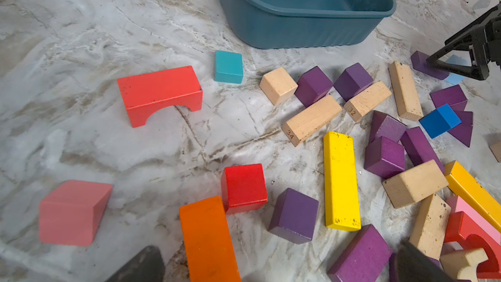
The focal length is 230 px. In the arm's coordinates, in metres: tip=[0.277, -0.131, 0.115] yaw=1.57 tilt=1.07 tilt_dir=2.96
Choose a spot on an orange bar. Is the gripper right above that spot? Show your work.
Orange bar: pixel (208, 249)
Where the gripper would land: (237, 266)
Error right in the picture ≈ -0.024 m
Error up in the picture ≈ 0.007 m
Picture right, in the arm's axes = (cos(yaw), sin(yaw)) = (cos(1.57), sin(1.57)) = (0.001, 1.000)
Picture up, in the arm's axes = (-sin(yaw), cos(yaw)) = (-1.000, 0.001)
Move = error right × picture right + error up × picture up = -0.024 × (0.001, 1.000) + 0.007 × (-1.000, 0.001) = (-0.007, -0.024) m
Target = tip + move = (0.277, -0.131) + (-0.007, -0.024) = (0.270, -0.155) m
Distance to move = √((-0.007)² + (-0.024)²) = 0.025 m
Lined up (within 0.02 m)? 0.025 ≥ 0.02, so no
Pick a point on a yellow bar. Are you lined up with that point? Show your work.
Yellow bar: pixel (341, 179)
Where the gripper would land: (237, 266)
Error right in the picture ≈ 0.089 m
Error up in the picture ≈ 0.068 m
Picture right, in the arm's axes = (cos(yaw), sin(yaw)) = (cos(1.57), sin(1.57)) = (0.001, 1.000)
Picture up, in the arm's axes = (-sin(yaw), cos(yaw)) = (-1.000, 0.001)
Move = error right × picture right + error up × picture up = 0.089 × (0.001, 1.000) + 0.068 × (-1.000, 0.001) = (-0.068, 0.089) m
Target = tip + move = (0.277, -0.131) + (-0.068, 0.089) = (0.209, -0.042) m
Distance to move = √((-0.068)² + 0.089²) = 0.112 m
Lined up (within 0.02 m)? 0.112 ≥ 0.02, so no
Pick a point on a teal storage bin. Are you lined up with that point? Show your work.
Teal storage bin: pixel (293, 29)
Where the gripper would land: (237, 266)
Error right in the picture ≈ 0.033 m
Error up in the picture ≈ 0.214 m
Picture right, in the arm's axes = (cos(yaw), sin(yaw)) = (cos(1.57), sin(1.57)) = (0.001, 1.000)
Picture up, in the arm's axes = (-sin(yaw), cos(yaw)) = (-1.000, 0.001)
Move = error right × picture right + error up × picture up = 0.033 × (0.001, 1.000) + 0.214 × (-1.000, 0.001) = (-0.214, 0.033) m
Target = tip + move = (0.277, -0.131) + (-0.214, 0.033) = (0.063, -0.098) m
Distance to move = √((-0.214)² + 0.033²) = 0.217 m
Lined up (within 0.02 m)? 0.217 ≥ 0.02, so no
